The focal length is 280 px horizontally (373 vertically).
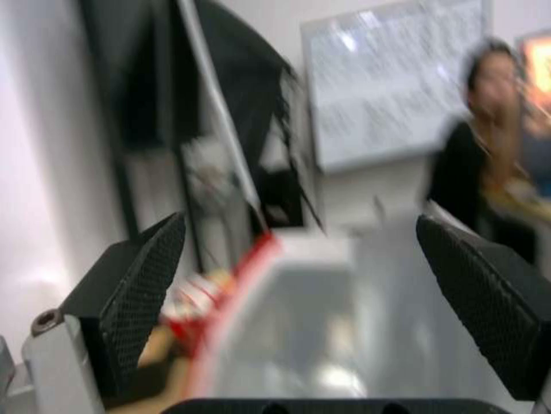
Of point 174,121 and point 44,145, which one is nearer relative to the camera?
point 44,145

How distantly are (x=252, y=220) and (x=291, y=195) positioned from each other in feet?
1.47

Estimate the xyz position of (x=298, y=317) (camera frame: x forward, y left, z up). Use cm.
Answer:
(34.0, -2.6, -10.0)

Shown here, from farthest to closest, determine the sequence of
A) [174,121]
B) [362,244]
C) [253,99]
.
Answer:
[253,99] → [174,121] → [362,244]

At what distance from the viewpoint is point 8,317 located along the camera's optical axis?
23.84 inches

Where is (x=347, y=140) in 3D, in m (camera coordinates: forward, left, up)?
(2.351, -0.592, 0.432)

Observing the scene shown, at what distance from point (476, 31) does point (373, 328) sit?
2.72 m

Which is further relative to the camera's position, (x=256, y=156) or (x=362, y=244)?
(x=256, y=156)

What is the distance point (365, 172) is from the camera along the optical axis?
266.5cm

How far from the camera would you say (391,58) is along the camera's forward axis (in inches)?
88.85

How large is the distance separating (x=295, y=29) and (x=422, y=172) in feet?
5.11

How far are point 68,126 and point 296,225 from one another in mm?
1919

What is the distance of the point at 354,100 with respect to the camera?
229.9 centimetres

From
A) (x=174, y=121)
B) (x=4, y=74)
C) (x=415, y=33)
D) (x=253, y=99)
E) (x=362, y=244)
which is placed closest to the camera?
(x=362, y=244)

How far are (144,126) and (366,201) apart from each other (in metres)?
2.32

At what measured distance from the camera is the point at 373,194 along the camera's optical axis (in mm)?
2709

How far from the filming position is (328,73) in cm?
226.8

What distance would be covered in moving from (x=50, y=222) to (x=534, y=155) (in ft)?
4.88

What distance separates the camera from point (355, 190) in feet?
8.85

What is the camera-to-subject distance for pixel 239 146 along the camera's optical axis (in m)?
1.10

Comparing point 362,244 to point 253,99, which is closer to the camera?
point 362,244

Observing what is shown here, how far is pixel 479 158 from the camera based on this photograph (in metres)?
1.31

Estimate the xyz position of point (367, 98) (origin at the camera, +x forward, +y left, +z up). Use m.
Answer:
(2.298, -0.743, 0.688)
